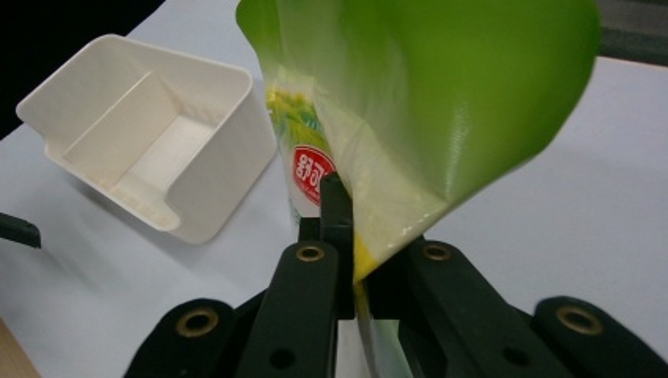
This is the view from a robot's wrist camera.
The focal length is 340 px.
what is distance of the spot at pixel (530, 233) to the camera
9.9in
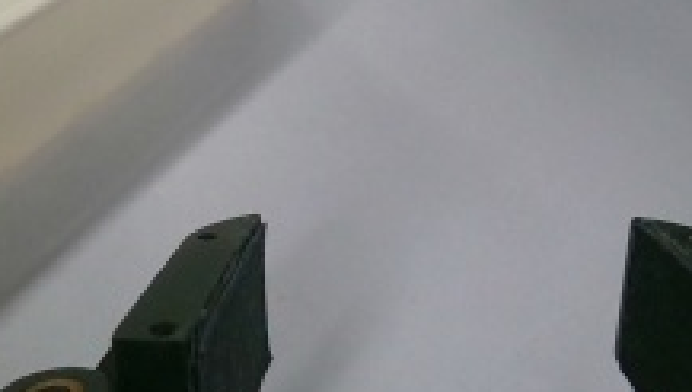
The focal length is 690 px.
what is distance of the spot at pixel (591, 189) to the camera
8.1in
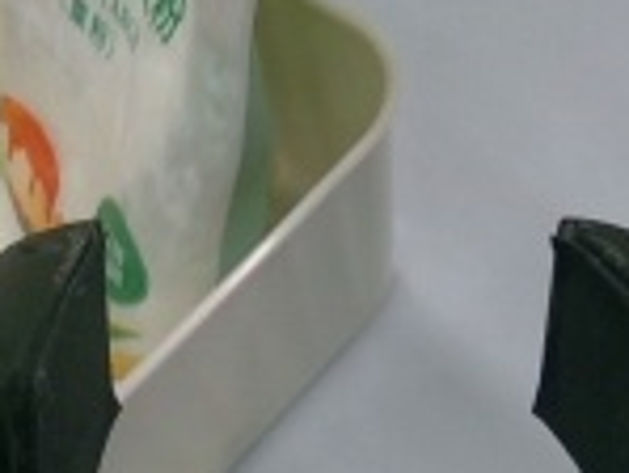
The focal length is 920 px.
what is distance of the spot at pixel (208, 386) to the camera
7.7in
